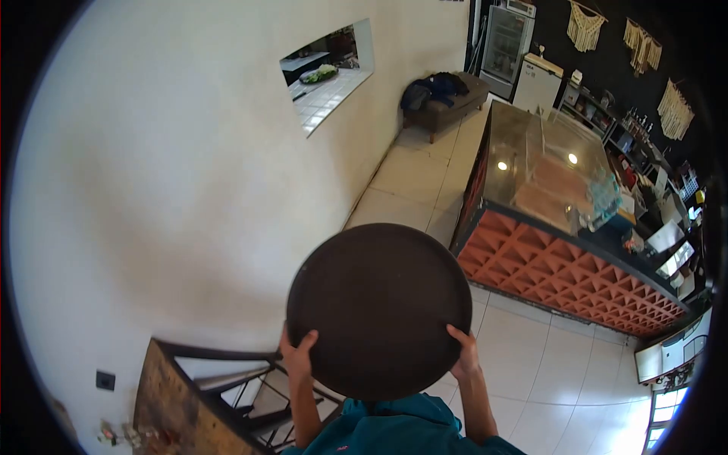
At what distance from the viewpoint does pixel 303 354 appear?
1.175ft

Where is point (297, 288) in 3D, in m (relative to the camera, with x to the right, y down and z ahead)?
(-0.123, 0.104, 0.397)

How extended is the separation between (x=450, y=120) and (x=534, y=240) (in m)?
1.625

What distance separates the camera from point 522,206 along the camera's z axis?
0.679m

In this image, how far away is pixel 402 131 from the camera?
220.7 centimetres

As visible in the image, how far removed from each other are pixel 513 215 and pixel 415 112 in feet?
5.142

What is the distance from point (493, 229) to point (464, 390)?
2.532 ft

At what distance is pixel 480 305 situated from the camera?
1399 mm

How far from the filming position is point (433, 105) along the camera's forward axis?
180.7cm

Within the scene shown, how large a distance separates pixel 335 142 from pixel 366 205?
2.427ft

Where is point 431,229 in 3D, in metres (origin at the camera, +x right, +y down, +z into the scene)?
(0.500, -0.011, 1.722)

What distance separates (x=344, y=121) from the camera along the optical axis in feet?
4.050

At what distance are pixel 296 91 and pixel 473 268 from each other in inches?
62.96

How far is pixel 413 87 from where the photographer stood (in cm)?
187.0

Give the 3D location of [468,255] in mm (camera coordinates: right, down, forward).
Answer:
(596, 140, 1254)

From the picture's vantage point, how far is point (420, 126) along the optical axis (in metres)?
2.169

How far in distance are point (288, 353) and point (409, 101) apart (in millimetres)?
2179

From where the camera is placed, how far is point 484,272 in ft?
4.360
